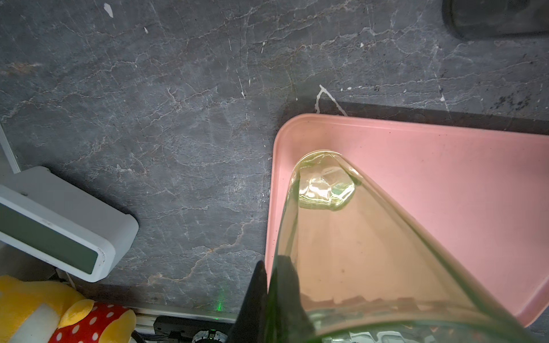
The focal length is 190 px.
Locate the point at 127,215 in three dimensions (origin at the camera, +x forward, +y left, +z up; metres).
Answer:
(0.244, 0.187, -0.063)

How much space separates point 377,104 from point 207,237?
0.252 m

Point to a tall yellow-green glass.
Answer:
(357,238)

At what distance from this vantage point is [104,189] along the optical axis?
9.44 inches

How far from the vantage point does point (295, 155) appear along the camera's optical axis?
207 mm

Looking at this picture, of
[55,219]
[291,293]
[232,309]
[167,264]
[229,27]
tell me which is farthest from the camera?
[232,309]

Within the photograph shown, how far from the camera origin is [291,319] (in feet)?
0.197

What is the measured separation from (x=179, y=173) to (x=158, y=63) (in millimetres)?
110

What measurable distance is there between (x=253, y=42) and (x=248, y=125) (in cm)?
7.1

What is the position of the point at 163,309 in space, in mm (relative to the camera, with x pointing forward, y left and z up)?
(318, 184, -227)

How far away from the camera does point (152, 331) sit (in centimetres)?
33.8

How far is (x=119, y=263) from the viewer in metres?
0.286

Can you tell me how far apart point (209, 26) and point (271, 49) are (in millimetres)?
58

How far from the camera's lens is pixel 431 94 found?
0.600 feet

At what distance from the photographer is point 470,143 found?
0.638ft

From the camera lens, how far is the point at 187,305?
1.023 feet

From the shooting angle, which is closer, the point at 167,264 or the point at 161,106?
the point at 161,106

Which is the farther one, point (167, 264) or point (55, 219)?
point (167, 264)
